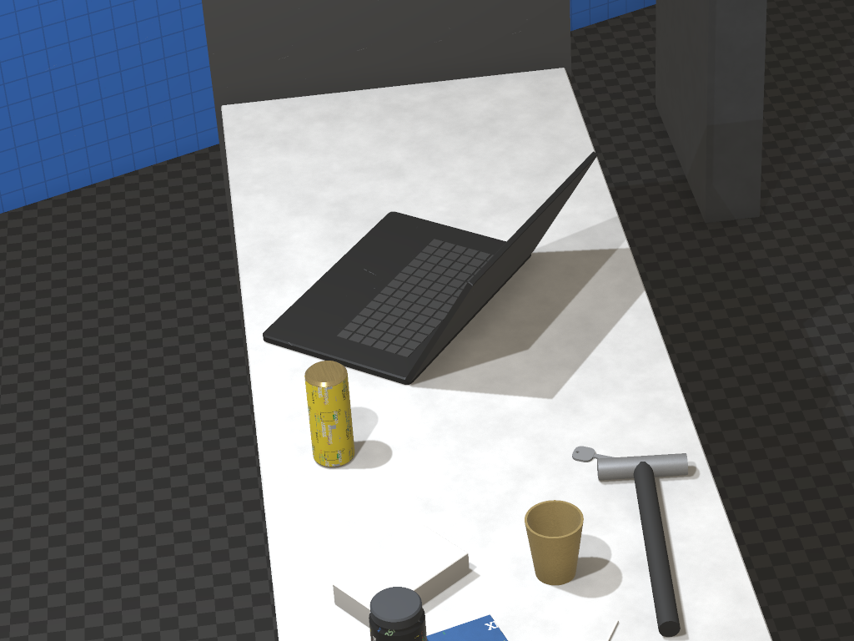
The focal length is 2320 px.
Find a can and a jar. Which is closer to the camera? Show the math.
Can: at (329, 413), depth: about 286.9 cm
Jar: at (397, 616), depth: about 247.6 cm
Compare the depths: 247.6 < 286.9
Answer: jar
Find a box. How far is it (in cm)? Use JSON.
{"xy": [404, 567], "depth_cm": 271.3}
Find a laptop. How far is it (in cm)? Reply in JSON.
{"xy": [409, 290], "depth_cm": 321.1}
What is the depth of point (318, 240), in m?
3.351
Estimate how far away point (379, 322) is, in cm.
315.5
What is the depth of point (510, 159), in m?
3.504
